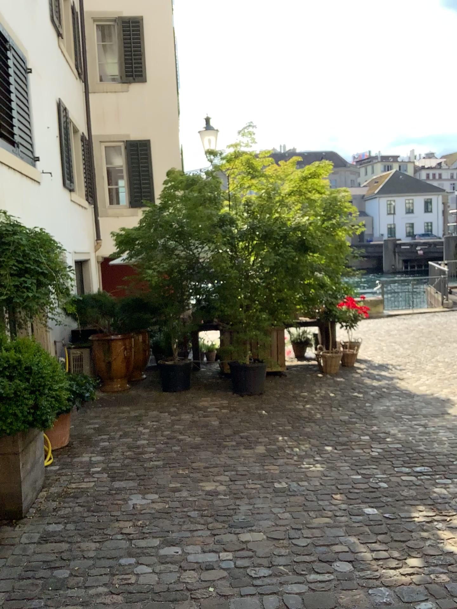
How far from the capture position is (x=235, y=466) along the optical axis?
397cm

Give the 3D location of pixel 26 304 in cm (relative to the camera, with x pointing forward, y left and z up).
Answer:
(405, 161, -1)

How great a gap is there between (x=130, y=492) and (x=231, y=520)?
81 cm

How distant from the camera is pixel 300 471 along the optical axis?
3842 mm

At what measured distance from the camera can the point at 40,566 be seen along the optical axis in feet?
8.60

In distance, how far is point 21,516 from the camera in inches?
125

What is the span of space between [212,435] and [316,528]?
1.91 m

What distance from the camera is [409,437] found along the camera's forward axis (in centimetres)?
448

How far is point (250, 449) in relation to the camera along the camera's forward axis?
14.3 feet

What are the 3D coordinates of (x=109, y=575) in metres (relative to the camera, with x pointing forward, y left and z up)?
(2.53, 0.59, -1.35)

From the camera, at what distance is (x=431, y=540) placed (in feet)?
9.26

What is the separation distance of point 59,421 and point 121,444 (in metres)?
0.58

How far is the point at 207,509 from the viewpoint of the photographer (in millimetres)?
3236

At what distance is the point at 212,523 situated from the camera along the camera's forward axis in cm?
305

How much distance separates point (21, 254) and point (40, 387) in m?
1.43

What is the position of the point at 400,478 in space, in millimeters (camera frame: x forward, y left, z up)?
(3648, -1217, -1254)
